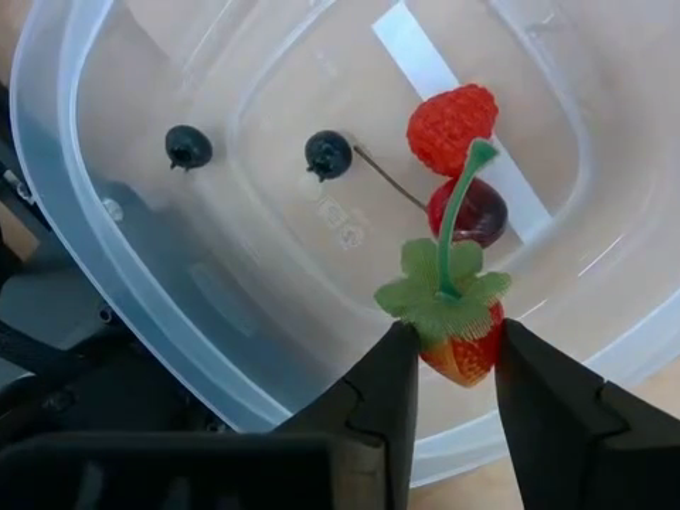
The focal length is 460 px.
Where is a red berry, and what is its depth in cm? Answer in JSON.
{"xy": [455, 118], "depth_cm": 12.9}
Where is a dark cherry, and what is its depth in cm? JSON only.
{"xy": [329, 149], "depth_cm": 14.8}
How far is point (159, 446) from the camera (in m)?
0.034
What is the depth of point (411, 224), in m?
0.166
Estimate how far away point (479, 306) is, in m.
0.102
